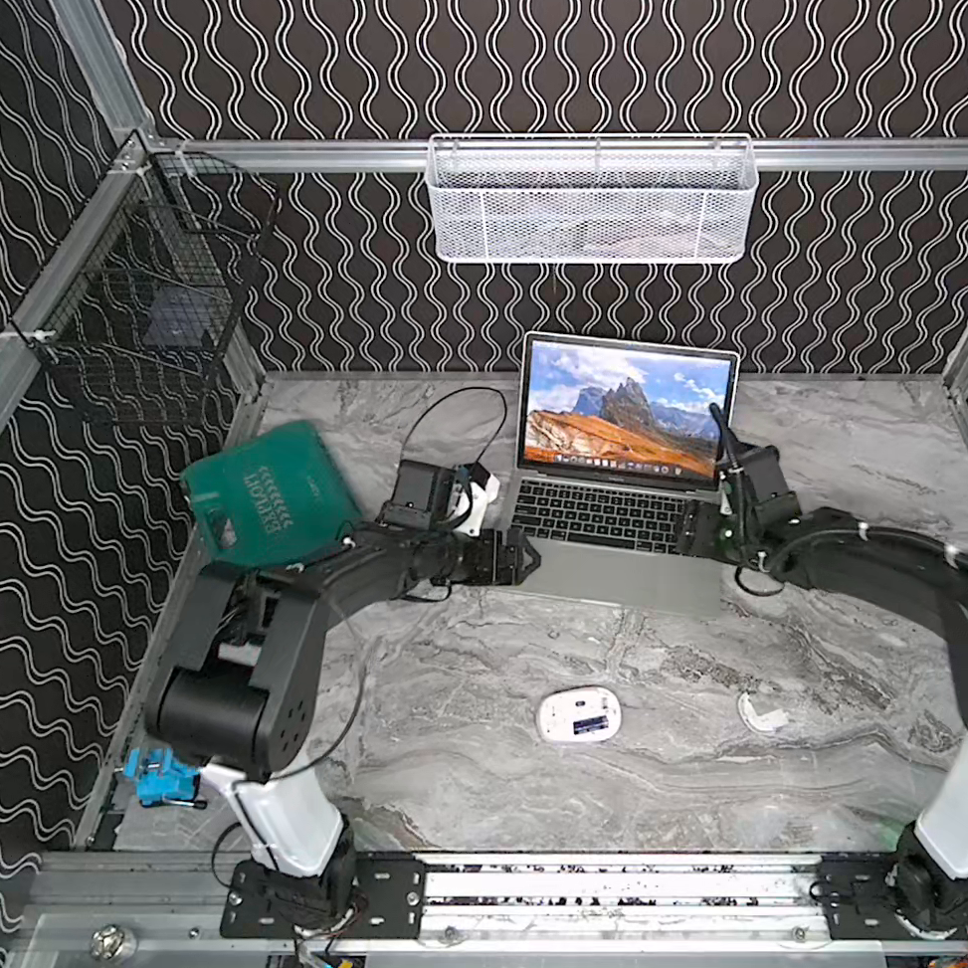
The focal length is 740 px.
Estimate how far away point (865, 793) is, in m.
0.83
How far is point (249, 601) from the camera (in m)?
0.54
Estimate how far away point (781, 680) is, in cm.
91.2
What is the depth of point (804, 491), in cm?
109.0
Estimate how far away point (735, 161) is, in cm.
94.3
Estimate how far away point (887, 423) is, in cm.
118.1
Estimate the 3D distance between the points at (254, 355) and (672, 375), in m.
0.70
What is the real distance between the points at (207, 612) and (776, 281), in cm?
92.4
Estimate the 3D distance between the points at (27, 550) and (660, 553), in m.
0.72
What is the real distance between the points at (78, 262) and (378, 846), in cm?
70.0
